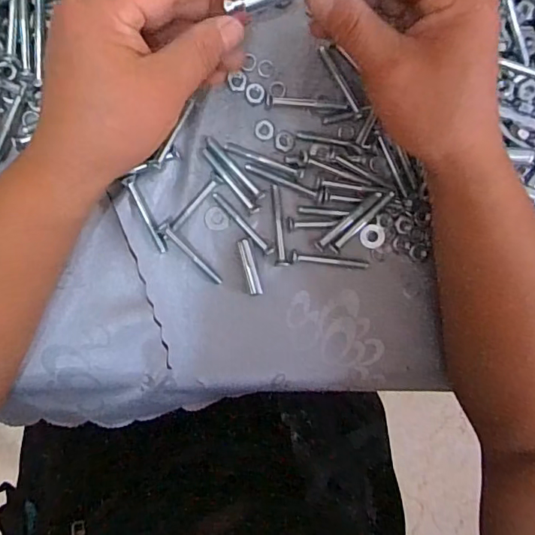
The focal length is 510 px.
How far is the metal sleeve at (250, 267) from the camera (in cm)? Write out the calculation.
Endpoints: (242, 238), (256, 295)
Physical size ≈ 4.0 cm
Size in pixels = sqrt((256 - 242)^2 + (295 - 238)^2) = 59 px
Distance = focal length * physical size / size in pixels = 510 * 4.0 / 59 = 34.6 cm
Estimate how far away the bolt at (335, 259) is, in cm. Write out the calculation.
Endpoints: (291, 256), (369, 264)
Physical size ≈ 5.5 cm
Size in pixels = sqrt((369 - 291)^2 + (264 - 256)^2) = 78 px
Distance = focal length * physical size / size in pixels = 510 * 5.5 / 78 = 36.0 cm
